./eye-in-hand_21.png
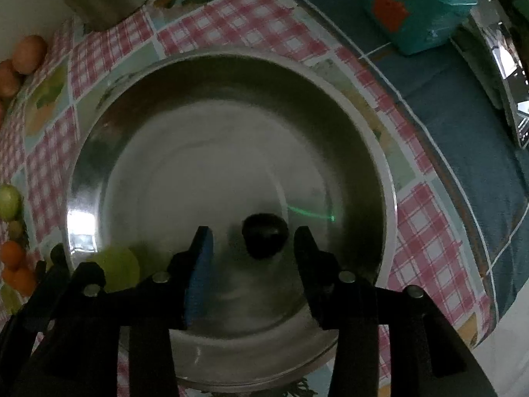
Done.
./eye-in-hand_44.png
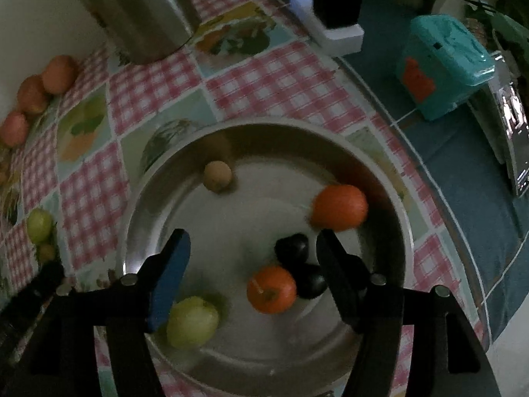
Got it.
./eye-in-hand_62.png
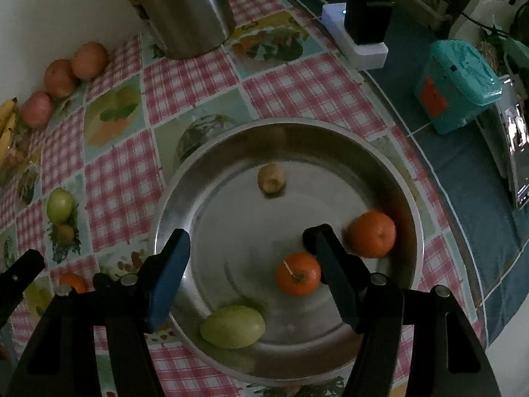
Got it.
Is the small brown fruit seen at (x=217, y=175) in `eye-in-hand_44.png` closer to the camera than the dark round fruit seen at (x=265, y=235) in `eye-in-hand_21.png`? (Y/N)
N
